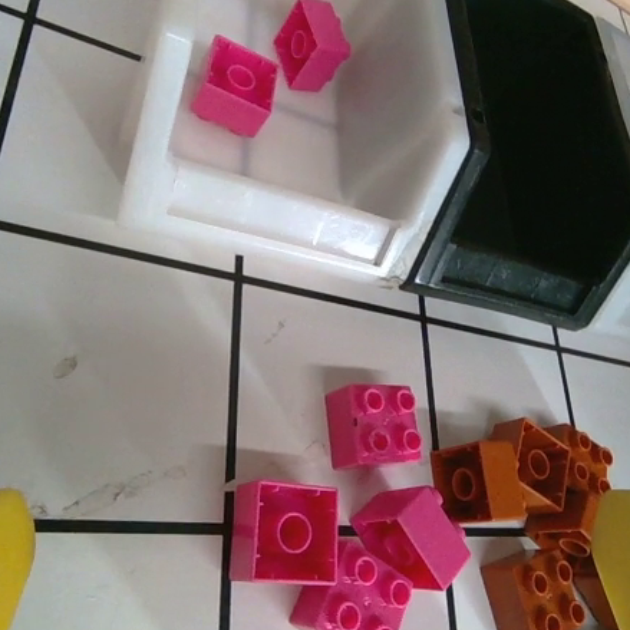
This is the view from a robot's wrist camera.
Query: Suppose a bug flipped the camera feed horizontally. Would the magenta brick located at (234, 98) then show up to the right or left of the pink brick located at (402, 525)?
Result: right
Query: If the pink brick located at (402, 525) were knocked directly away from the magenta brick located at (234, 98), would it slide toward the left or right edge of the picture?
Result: right
